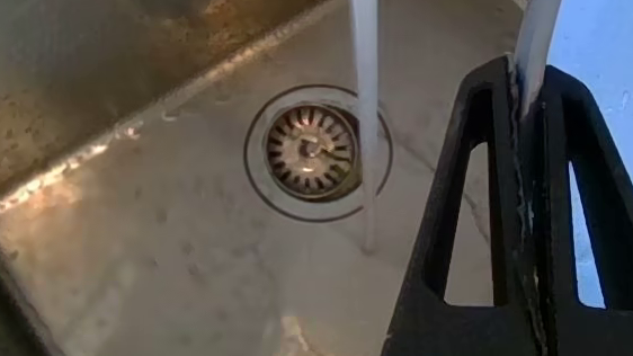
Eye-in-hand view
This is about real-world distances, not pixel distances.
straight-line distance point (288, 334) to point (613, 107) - 43.7 cm.
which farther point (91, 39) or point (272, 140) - Point (272, 140).
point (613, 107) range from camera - 14.8 cm.
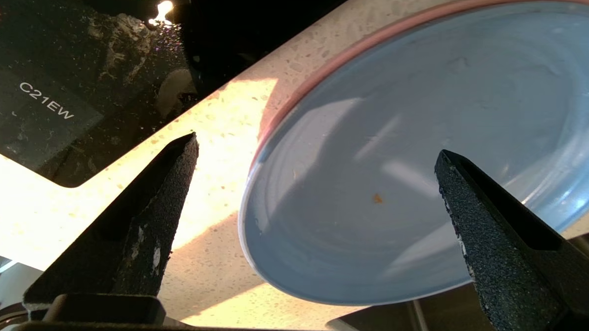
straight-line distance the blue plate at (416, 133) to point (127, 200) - 13.5 cm.
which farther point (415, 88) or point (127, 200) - Point (415, 88).
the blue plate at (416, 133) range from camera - 16.5 cm.
